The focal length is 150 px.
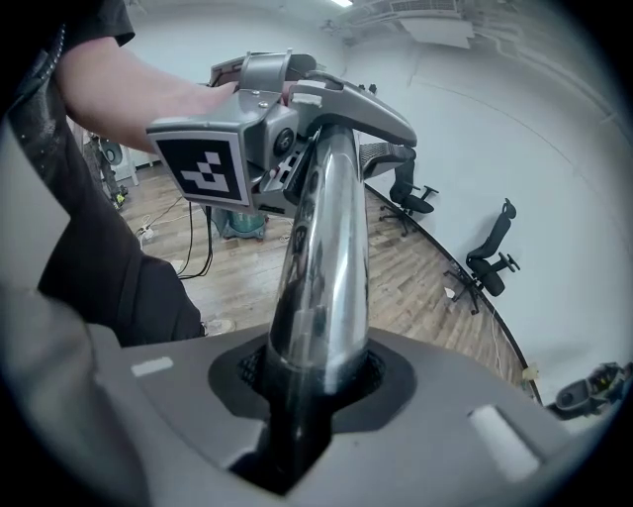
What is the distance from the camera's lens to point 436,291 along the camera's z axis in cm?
132.7

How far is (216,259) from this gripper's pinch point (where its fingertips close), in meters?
1.20

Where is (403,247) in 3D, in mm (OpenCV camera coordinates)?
(1091, -23, 1718)

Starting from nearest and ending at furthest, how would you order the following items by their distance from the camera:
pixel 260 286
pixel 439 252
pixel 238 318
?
pixel 238 318, pixel 260 286, pixel 439 252

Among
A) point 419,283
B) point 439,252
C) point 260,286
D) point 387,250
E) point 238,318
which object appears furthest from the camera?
point 439,252

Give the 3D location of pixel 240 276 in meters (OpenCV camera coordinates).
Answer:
(-0.536, 0.200, 0.998)

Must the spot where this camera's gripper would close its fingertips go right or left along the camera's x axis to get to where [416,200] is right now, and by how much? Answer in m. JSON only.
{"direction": "right", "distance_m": 1.368}

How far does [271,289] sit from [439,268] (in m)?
2.01

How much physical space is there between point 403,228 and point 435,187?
2.568ft

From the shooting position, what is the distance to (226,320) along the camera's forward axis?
0.78 metres

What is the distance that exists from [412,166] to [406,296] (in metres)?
1.91

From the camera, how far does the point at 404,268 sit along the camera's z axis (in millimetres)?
1445

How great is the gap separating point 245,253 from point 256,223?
0.843ft

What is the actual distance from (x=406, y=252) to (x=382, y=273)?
2.048 ft

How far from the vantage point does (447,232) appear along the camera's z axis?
1749mm

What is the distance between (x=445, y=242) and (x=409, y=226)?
1.966 ft

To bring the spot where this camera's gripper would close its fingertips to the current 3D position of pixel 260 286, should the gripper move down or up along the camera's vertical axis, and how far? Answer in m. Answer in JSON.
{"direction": "down", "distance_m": 0.209}

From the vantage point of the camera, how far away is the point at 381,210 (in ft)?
7.42

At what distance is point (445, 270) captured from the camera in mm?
1614

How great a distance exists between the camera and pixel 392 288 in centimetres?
123.4

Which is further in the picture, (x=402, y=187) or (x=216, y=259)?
(x=402, y=187)

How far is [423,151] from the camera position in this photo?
5.565 ft

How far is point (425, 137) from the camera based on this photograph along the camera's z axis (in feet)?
5.21

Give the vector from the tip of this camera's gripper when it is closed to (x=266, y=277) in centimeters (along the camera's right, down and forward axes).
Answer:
(-34.8, 15.5, 93.5)

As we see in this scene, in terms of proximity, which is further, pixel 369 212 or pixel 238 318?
pixel 369 212

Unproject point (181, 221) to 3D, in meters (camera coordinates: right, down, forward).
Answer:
(-1.332, -0.274, 1.180)
